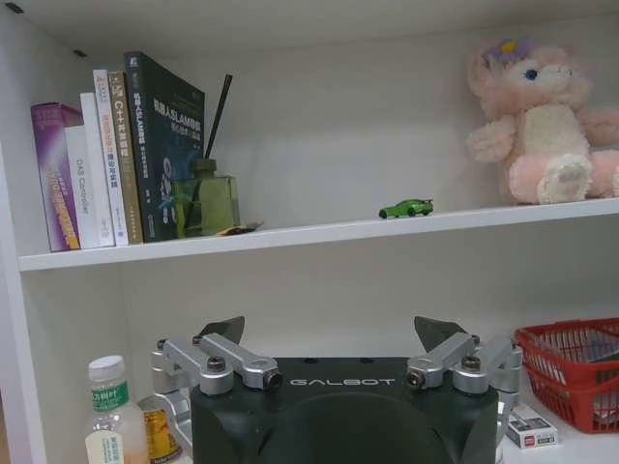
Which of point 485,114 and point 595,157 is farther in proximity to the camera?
point 485,114

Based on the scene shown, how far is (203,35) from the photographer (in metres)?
0.61

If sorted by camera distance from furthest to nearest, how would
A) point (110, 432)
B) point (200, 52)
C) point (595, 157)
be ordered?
point (200, 52) > point (595, 157) > point (110, 432)

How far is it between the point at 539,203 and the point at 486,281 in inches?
9.30

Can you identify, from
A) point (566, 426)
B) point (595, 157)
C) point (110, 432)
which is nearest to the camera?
point (110, 432)

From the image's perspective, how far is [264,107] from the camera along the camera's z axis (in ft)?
2.25

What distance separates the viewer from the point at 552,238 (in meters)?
0.70

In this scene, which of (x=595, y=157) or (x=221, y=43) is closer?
(x=595, y=157)

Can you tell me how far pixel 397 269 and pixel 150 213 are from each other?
1.416 feet

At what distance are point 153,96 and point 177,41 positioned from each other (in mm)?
157

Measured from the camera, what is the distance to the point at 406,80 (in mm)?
682

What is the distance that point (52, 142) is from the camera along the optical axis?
514mm

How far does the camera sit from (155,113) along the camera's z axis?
53.0 centimetres

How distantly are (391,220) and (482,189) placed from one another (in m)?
0.32

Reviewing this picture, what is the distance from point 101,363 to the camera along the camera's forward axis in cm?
46.7

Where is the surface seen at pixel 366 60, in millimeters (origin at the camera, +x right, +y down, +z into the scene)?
(99, -319, 681)

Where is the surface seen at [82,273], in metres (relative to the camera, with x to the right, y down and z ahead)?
(-0.359, 0.056, 0.593)

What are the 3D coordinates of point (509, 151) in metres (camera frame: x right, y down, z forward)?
(0.298, -0.130, 0.569)

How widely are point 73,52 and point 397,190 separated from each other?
59.8cm

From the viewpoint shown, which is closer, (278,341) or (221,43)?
(221,43)

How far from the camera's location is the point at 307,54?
2.231 feet

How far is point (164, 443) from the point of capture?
573 millimetres

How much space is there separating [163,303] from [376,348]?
0.41 metres
